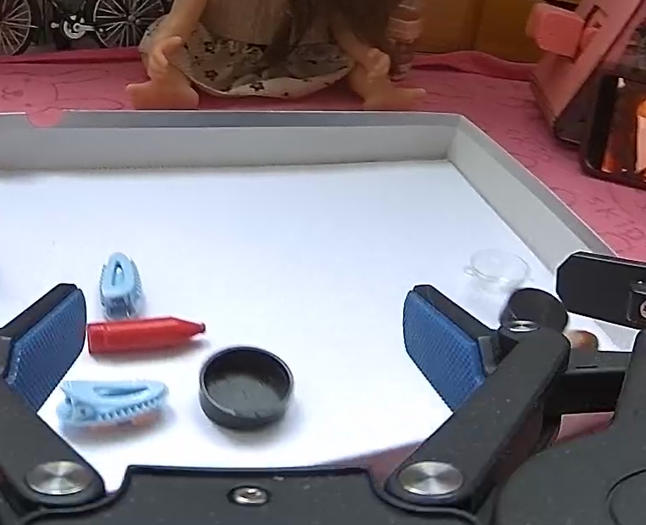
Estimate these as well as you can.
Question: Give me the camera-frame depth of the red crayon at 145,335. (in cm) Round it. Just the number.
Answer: 24

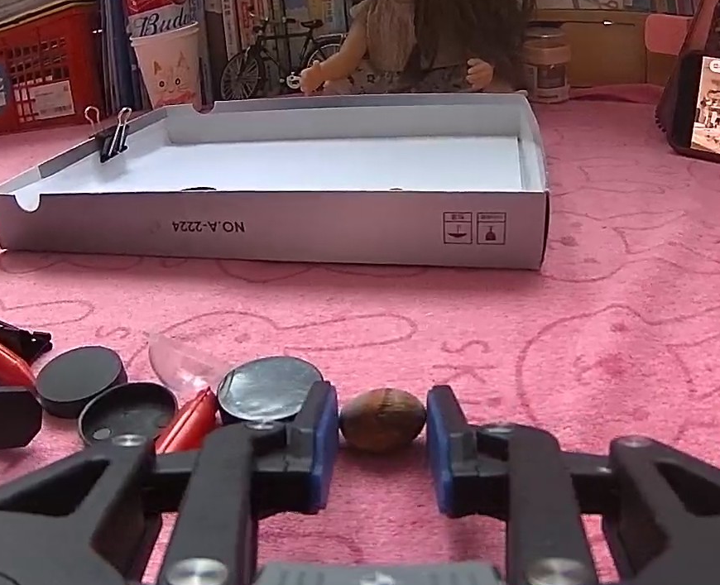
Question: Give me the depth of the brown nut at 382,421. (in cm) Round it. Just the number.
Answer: 15

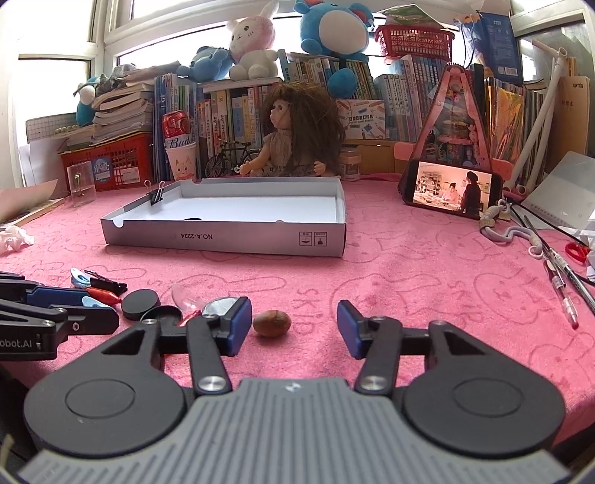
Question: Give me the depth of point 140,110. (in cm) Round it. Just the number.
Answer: 60

